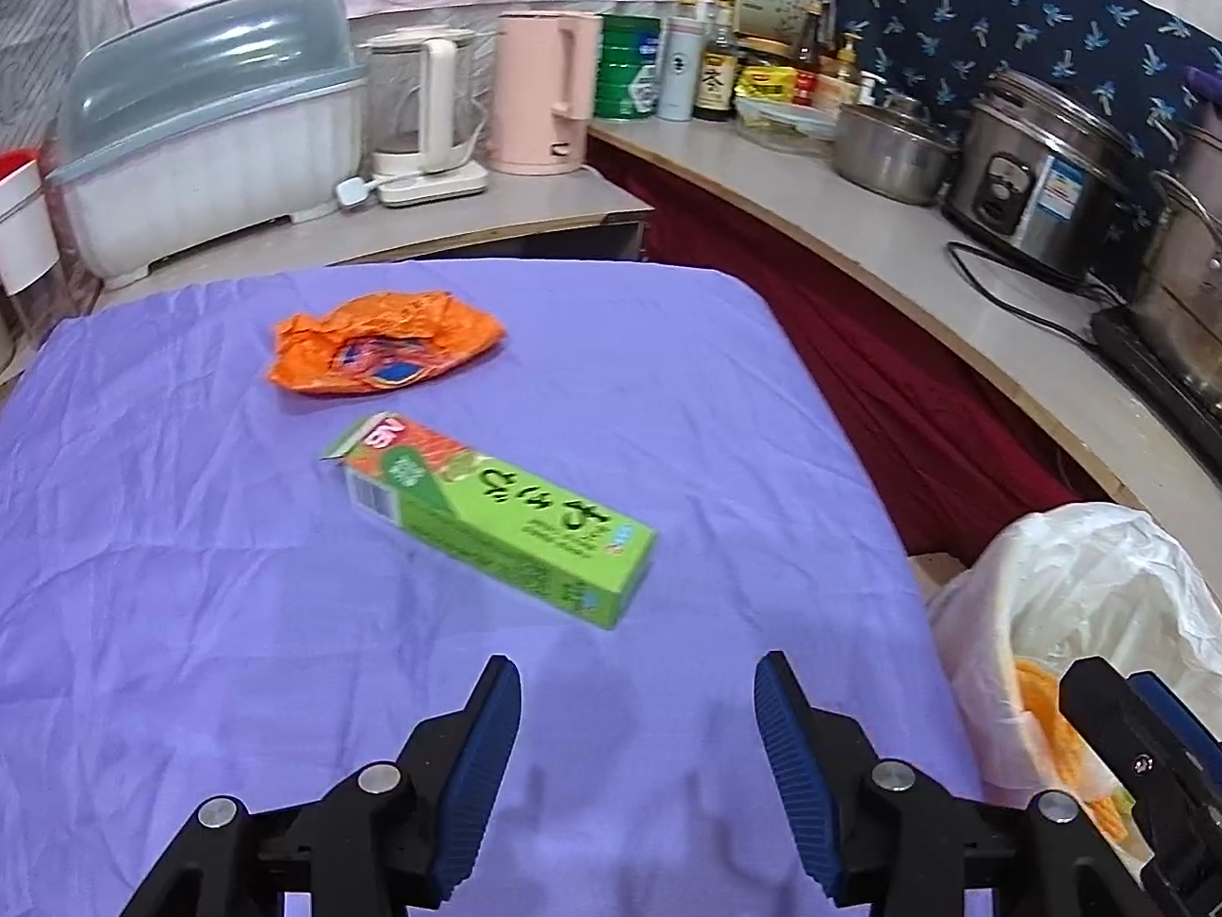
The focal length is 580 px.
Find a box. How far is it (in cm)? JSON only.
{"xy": [530, 533], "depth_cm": 23.7}
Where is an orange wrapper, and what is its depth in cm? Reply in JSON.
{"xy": [378, 341], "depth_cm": 33.4}
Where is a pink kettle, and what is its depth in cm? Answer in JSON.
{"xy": [546, 52], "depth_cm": 55.9}
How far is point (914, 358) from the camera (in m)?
0.506
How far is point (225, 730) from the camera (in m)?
0.180
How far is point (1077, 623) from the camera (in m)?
0.339
